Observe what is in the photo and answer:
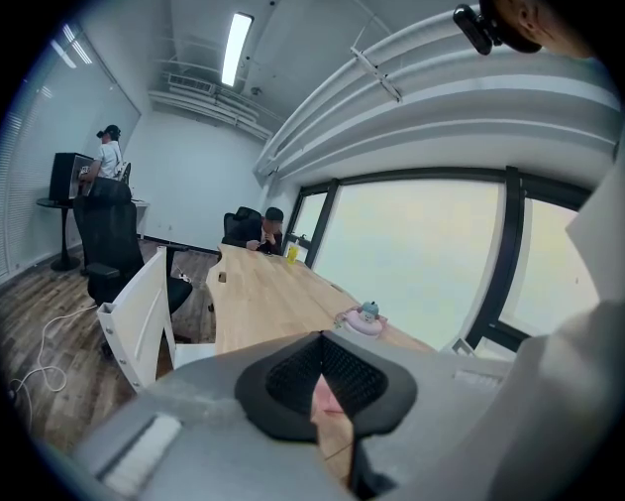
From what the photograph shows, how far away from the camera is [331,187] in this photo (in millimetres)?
1713

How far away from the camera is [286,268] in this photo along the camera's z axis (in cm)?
106.6

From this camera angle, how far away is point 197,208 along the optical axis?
2596 mm

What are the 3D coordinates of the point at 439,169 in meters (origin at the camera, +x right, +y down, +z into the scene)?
(0.901, -0.589, 0.796)

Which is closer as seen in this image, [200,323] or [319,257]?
[200,323]

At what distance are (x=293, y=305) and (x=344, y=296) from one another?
38.1 centimetres

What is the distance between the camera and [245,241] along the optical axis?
4.284 ft

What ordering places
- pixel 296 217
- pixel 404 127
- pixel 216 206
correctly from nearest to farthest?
pixel 404 127
pixel 296 217
pixel 216 206

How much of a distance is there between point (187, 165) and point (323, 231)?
307.8 cm

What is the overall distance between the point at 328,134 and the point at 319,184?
0.760 m

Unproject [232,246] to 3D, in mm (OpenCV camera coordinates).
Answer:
(-673, -35, 1168)

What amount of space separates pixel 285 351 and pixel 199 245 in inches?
142.20

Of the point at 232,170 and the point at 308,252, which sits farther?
the point at 232,170

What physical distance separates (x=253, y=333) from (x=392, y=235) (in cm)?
115.3

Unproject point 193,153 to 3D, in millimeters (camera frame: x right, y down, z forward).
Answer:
(-2410, -1982, 2262)

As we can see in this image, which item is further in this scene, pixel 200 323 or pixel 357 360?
pixel 200 323

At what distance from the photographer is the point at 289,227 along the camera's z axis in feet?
8.212

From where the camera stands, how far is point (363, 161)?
1148 mm

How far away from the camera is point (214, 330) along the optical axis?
3.488 ft

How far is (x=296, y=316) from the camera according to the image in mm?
487

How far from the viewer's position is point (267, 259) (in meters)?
1.141

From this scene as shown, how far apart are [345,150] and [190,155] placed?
10.166ft

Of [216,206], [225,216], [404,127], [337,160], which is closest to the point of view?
[404,127]
